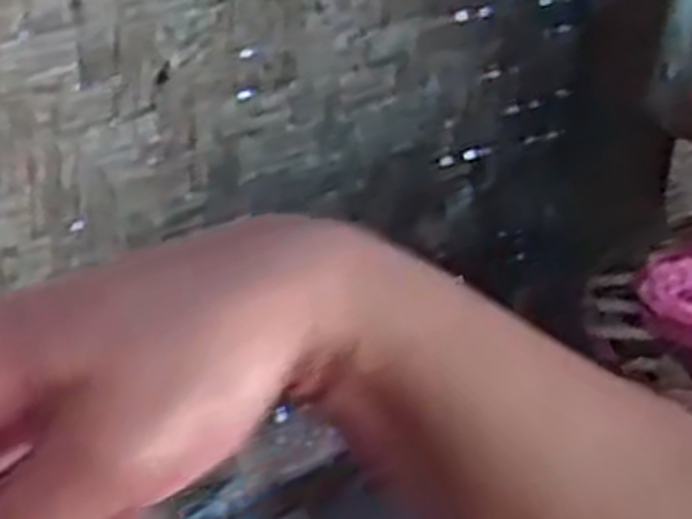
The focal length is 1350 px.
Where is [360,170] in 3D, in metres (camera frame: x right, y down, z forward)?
(0.013, -0.084, 1.272)

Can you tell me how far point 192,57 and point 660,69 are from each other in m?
0.549

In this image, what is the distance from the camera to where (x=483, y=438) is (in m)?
0.339

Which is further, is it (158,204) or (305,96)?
(305,96)

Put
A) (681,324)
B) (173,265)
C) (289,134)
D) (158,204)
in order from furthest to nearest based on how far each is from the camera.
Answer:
(289,134) → (158,204) → (681,324) → (173,265)

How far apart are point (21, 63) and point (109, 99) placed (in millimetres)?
83

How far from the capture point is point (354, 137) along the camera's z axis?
126.1cm

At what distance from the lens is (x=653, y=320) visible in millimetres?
990

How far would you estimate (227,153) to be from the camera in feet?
3.708

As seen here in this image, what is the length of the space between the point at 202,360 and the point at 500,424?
0.253ft

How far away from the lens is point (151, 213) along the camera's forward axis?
1108mm

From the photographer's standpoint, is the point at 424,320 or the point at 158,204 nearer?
the point at 424,320

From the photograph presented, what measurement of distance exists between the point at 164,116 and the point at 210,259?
2.542 ft

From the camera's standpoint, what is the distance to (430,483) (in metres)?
0.356

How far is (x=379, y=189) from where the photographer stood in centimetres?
128.8

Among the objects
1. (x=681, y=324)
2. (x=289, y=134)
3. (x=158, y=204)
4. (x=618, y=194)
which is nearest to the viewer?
(x=681, y=324)

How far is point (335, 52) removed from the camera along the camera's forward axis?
1.211m

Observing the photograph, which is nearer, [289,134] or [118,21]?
[118,21]

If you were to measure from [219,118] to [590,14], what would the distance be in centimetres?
51.4

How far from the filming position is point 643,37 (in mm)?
1426

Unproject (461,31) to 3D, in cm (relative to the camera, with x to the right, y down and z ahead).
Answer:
(11.3, -22.5, 132.6)

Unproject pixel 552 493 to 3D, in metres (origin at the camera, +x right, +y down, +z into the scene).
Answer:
(0.051, 0.058, 0.339)

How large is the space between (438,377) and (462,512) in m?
0.043
